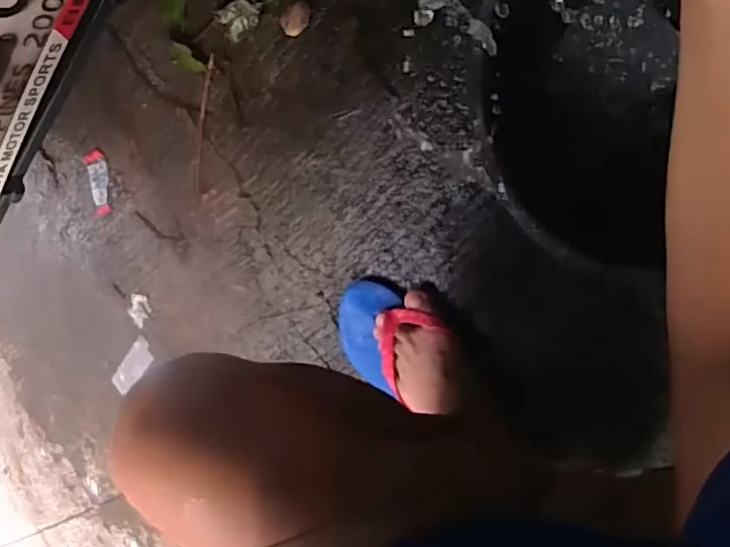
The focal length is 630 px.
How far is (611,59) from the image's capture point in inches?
20.01

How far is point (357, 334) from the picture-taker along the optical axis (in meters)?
0.784

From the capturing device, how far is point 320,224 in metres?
0.803

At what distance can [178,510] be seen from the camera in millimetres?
384

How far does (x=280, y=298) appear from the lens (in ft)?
2.813

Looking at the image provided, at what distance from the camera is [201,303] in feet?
3.079

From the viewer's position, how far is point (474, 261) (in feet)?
2.403

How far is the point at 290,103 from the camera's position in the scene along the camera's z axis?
778mm
